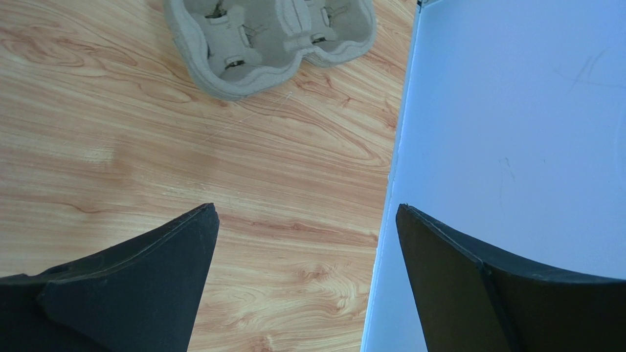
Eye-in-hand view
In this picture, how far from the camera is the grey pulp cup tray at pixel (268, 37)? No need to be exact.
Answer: 0.29 m
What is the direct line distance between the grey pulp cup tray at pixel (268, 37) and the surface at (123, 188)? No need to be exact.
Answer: 0.19 m
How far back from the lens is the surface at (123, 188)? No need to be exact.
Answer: 0.27 m
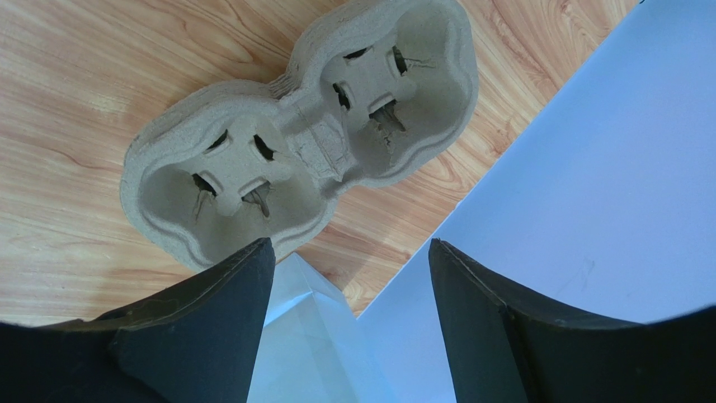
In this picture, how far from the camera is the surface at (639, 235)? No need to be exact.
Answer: 0.36 m
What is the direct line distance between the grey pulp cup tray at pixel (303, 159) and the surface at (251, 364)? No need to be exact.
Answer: 0.12 m
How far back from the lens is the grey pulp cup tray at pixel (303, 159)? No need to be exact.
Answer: 0.21 m
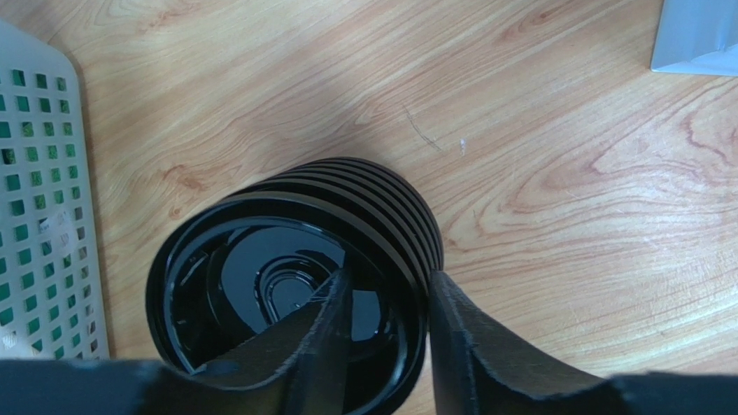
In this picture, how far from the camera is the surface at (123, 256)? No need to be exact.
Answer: 0.26 m
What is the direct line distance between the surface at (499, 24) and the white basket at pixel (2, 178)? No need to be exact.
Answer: 0.21 m
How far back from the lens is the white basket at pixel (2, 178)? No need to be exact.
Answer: 0.19 m
